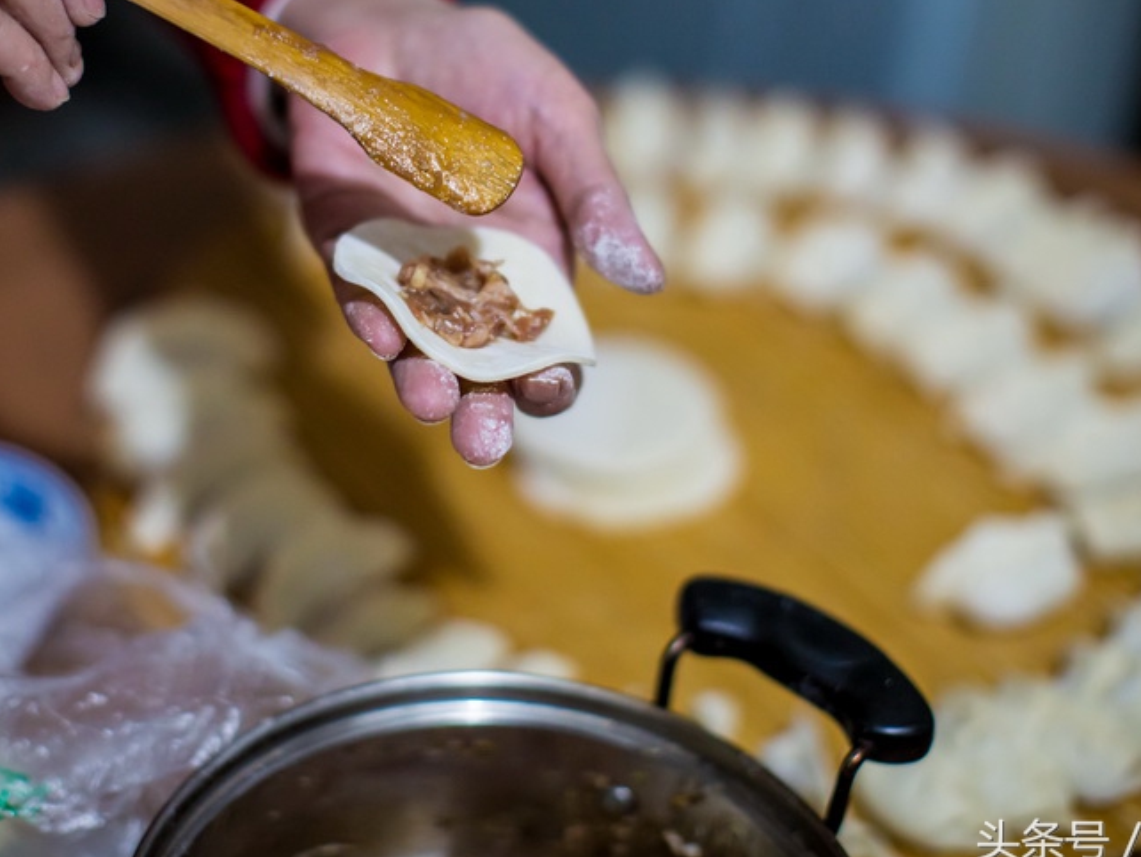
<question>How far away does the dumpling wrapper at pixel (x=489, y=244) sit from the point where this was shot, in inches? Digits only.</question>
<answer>24.2</answer>
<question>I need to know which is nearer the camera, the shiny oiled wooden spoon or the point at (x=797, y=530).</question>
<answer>shiny oiled wooden spoon</answer>
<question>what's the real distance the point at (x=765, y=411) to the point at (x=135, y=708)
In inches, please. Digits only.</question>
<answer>14.2</answer>
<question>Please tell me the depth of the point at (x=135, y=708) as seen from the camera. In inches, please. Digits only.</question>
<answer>23.0</answer>
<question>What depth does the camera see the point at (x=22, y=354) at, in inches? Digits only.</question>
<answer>33.6</answer>
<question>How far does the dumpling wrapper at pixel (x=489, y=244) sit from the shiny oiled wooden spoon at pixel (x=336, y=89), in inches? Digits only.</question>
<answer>3.6</answer>
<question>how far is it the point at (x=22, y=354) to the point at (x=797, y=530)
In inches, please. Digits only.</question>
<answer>13.4</answer>
